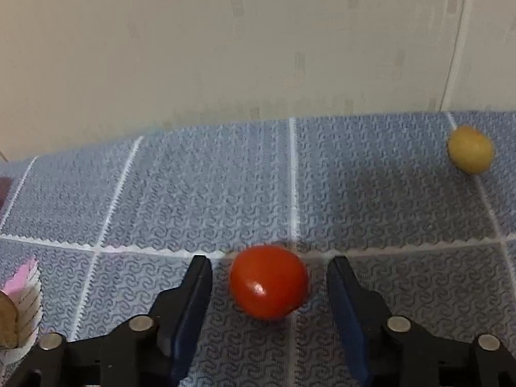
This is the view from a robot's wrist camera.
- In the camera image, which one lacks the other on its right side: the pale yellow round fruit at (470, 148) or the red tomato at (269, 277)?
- the pale yellow round fruit
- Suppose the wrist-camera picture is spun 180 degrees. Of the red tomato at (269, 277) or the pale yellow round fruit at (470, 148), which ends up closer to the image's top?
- the red tomato
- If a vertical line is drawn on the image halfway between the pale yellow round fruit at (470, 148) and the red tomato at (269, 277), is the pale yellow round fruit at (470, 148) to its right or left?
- right
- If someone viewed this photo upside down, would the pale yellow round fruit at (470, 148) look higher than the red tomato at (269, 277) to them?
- no
